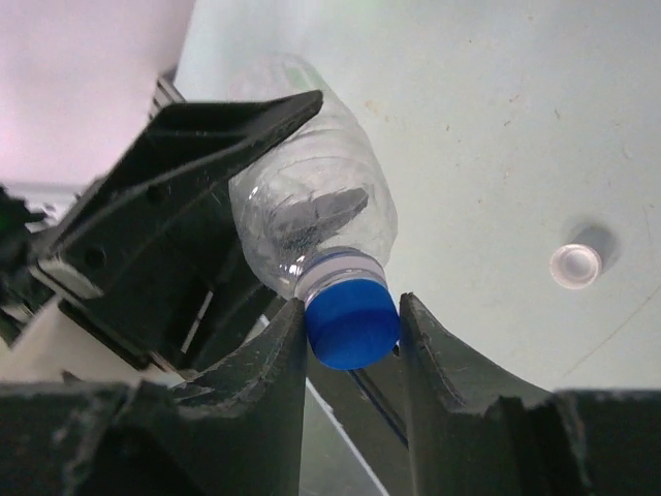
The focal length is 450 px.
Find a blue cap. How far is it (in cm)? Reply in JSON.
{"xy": [351, 315], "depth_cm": 12.8}
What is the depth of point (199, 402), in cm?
6.5
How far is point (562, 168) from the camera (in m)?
0.314
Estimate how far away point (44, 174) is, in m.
0.724
